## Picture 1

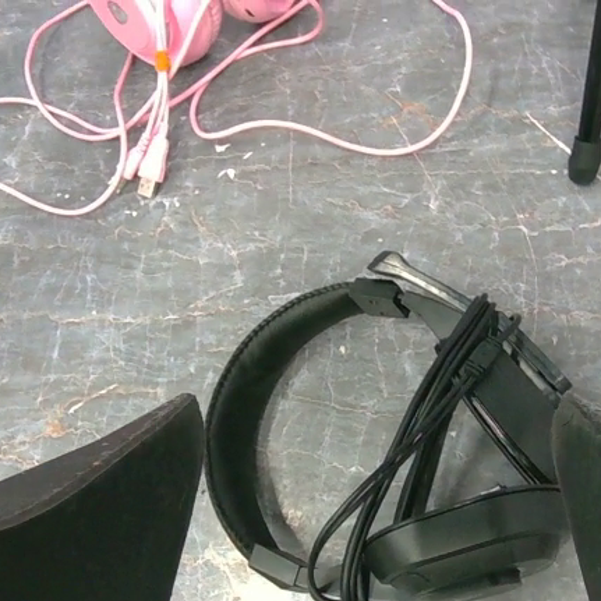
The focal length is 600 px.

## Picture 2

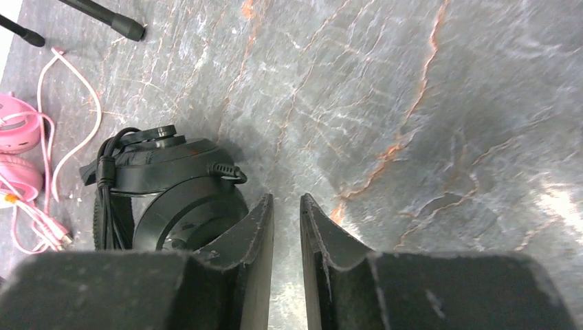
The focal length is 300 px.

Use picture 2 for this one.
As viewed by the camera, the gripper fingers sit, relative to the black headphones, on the right.
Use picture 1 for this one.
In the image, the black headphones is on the right.
